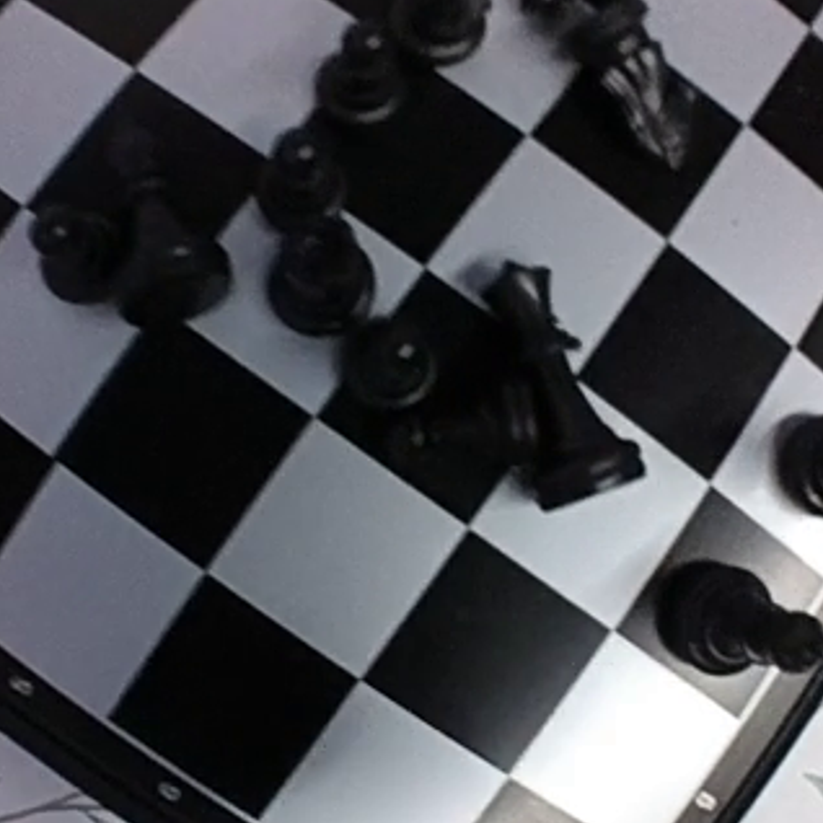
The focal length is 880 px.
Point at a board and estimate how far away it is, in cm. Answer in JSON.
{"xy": [350, 671], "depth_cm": 14.6}
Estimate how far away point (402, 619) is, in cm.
14.7
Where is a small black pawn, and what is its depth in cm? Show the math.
Position in the image: (723, 625)
Edge pixels: (745, 573), (745, 669)
Span in pixels = 669 - 573 = 96 px
True span ~ 1.7 cm
Distance = focal length * true span / span in pixels = 880 * 1.7 / 96 = 15.6 cm
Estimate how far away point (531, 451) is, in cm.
13.6
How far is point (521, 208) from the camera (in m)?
0.149
